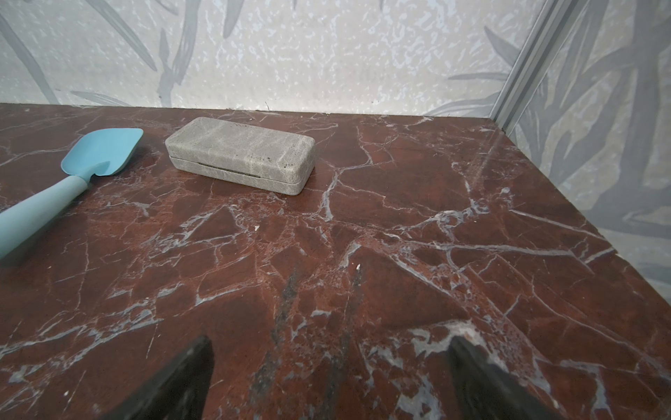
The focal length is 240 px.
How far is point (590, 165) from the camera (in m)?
0.292
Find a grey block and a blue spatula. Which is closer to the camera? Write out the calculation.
Grey block: pixel (255, 156), depth ≈ 24.6 cm
Blue spatula: pixel (101, 152), depth ≈ 28.2 cm
Compare the depths: 24.6 < 28.2
Answer: grey block
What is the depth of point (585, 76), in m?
0.304
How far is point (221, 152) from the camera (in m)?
0.250
